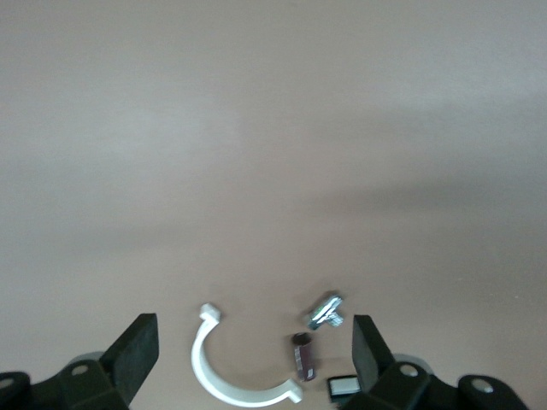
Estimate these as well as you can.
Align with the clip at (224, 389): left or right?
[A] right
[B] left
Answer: B
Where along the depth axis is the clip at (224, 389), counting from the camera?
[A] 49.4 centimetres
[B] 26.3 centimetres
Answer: A
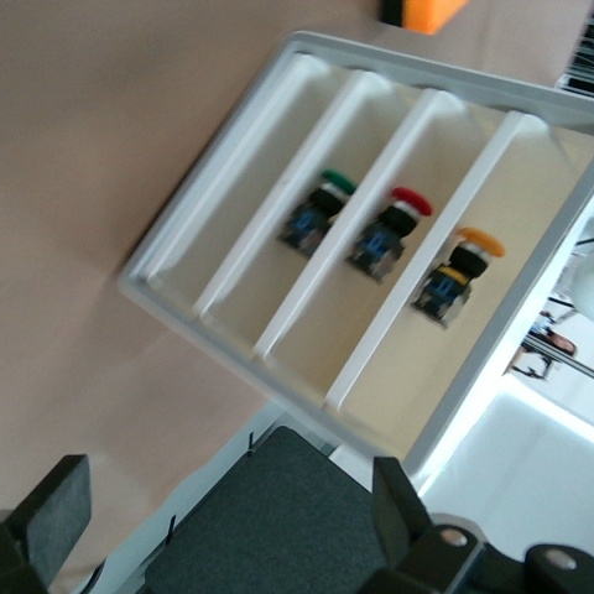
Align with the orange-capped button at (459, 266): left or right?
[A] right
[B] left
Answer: A
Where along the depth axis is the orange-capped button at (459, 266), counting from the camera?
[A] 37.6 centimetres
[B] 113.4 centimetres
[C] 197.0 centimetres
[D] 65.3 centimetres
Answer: A
